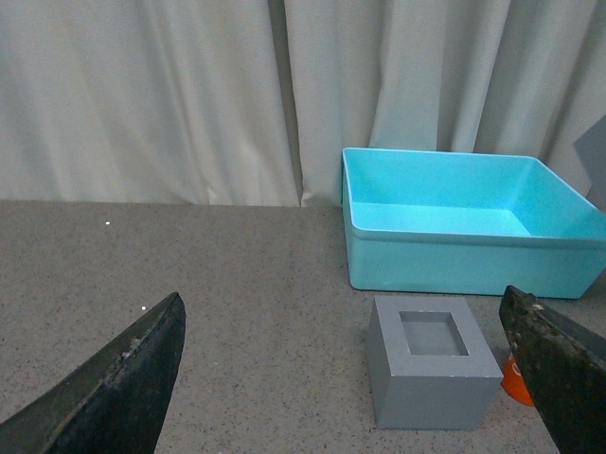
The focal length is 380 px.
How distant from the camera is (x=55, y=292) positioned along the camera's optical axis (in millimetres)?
470

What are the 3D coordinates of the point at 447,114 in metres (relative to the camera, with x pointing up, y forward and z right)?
(0.189, 0.602, 0.232)

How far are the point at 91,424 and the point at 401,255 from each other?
411mm

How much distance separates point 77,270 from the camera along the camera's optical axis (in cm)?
50.7

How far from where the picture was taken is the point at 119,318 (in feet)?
1.438

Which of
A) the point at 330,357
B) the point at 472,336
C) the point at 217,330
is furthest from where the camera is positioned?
the point at 217,330

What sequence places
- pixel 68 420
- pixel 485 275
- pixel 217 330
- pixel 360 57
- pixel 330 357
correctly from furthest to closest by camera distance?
pixel 360 57, pixel 485 275, pixel 217 330, pixel 330 357, pixel 68 420

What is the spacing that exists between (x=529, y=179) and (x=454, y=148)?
13.4 cm

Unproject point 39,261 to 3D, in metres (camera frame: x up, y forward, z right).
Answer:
(-0.040, 0.520, -0.365)

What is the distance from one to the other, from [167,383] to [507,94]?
663 mm

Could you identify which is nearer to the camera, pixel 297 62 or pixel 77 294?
pixel 77 294

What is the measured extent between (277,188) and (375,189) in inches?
6.60

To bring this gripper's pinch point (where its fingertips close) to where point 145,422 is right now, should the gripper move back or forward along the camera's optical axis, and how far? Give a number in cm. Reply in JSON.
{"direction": "back", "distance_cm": 2.3}

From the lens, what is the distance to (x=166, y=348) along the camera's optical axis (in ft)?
0.279

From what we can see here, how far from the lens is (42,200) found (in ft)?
2.172

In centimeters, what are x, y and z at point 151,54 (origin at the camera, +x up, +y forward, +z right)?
(25.5, 53.4, -21.4)

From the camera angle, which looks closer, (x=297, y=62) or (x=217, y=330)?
(x=217, y=330)

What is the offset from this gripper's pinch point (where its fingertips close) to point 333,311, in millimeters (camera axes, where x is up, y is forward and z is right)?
(-76, 355, 28)

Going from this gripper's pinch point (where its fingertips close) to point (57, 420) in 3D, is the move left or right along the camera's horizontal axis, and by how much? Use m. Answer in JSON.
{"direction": "left", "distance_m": 0.049}

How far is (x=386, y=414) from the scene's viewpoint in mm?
323

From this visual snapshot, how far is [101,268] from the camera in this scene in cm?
51.2

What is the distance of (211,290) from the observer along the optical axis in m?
0.482

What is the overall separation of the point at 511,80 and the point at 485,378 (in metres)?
0.482

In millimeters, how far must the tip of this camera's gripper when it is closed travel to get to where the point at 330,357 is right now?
321

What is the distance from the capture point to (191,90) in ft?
1.816

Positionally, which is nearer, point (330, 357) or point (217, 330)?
point (330, 357)

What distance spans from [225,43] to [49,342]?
43.5 cm
